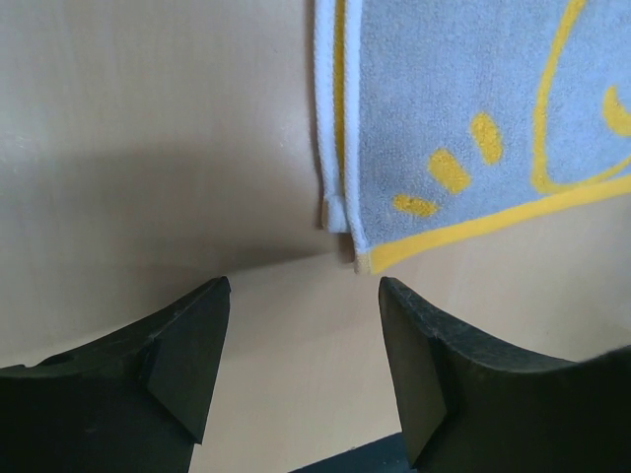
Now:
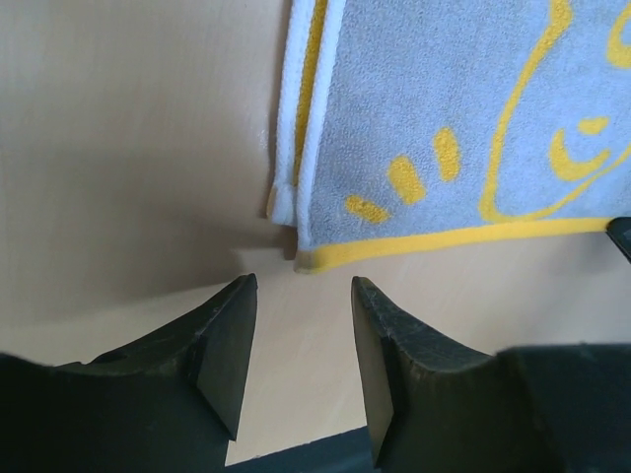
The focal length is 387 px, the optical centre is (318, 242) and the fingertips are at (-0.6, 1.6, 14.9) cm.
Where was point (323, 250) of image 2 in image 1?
[380, 250]
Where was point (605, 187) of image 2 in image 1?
out of view
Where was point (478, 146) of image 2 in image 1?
[518, 123]
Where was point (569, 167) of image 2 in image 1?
[628, 122]
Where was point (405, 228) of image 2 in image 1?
[457, 216]
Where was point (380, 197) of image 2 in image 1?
[425, 192]
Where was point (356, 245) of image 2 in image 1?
[411, 240]
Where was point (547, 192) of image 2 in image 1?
[609, 152]
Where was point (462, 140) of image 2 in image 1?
[500, 121]
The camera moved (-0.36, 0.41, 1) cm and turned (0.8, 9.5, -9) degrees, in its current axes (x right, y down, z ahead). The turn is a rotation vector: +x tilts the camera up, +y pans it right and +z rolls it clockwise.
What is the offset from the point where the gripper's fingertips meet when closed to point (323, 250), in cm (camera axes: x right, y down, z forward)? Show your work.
Match in image 1: (380, 250)
Lens distortion: small, but the point shifts too little to triangulate reliably
Depth ≈ 15.4 cm
Right of the camera = (x − centre x) × depth / focal length = (323 − 318) × 15.4 / 387 = 0.2 cm
Down from the camera = (y − centre y) × depth / focal length = (250 − 242) × 15.4 / 387 = 0.3 cm
From the fingertips = (right, down, depth) − fingertips = (0.2, 0.3, 15.4) − (-0.6, 1.6, 14.9) = (0.8, -1.3, 0.5) cm
Between the fingers? maybe
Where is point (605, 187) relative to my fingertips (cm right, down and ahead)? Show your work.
Match in image 1: out of view, so can't triangulate
Depth ≈ 22.0 cm
Right of the camera ≈ 16.6 cm
Down from the camera ≈ -3.1 cm
From the fingertips = (right, down, depth) − fingertips = (16.6, -3.1, 22.0) − (-0.6, 1.6, 14.9) = (17.2, -4.7, 7.1) cm
Between the fingers? no
